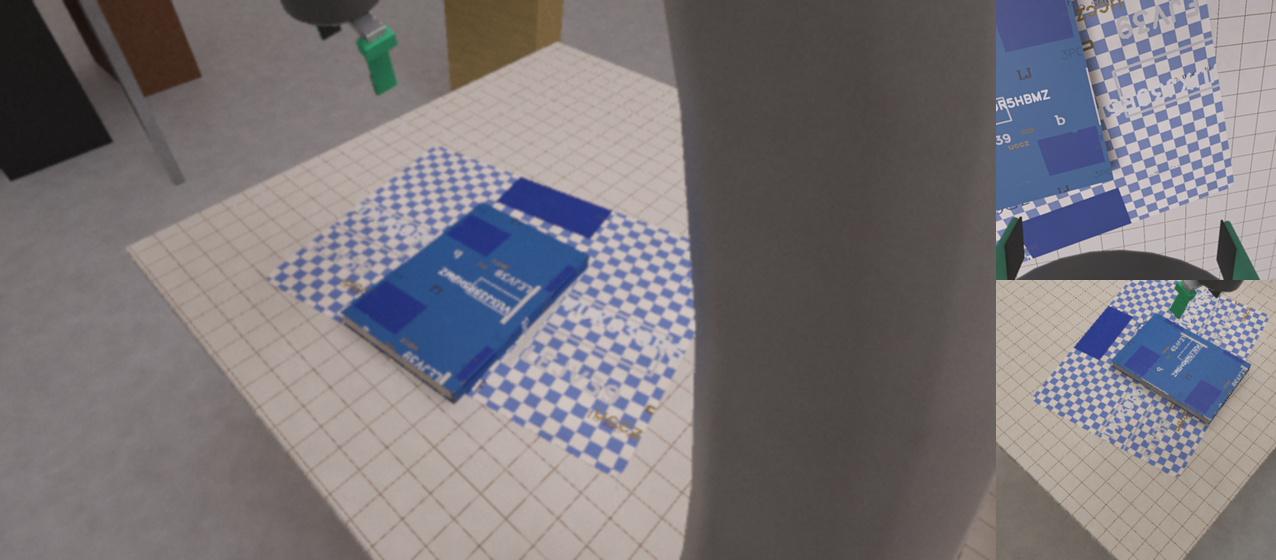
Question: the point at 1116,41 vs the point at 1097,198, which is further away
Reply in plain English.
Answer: The point at 1097,198 is farther.

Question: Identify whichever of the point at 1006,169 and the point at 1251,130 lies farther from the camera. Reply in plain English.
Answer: The point at 1251,130, it's more distant.

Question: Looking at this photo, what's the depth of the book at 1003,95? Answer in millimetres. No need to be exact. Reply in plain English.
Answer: The camera is 363 millimetres from the book at 1003,95.

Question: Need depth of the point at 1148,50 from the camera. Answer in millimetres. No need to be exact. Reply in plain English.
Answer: 394 millimetres from the camera.

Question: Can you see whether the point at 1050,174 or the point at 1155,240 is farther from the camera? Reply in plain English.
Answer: The point at 1155,240 is deeper.

